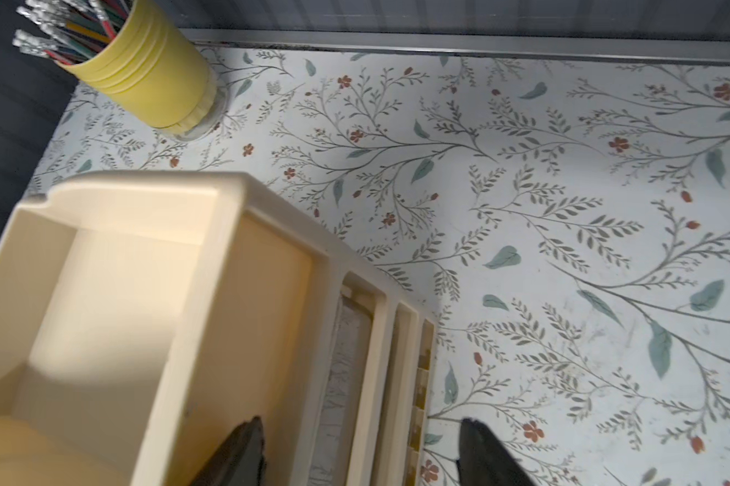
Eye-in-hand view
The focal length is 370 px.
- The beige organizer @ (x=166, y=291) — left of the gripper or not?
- Yep.
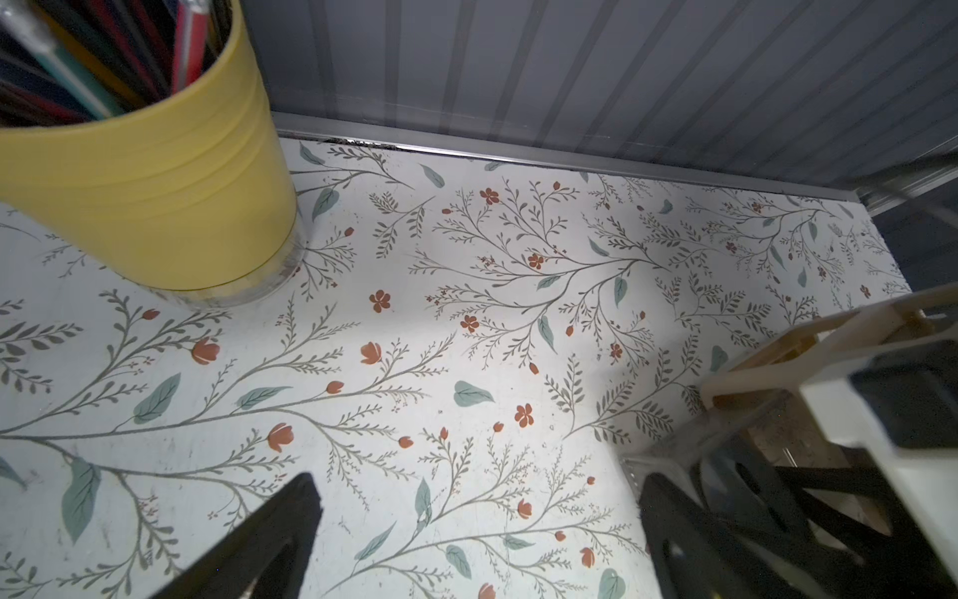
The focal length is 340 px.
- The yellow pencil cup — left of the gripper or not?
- Yep.
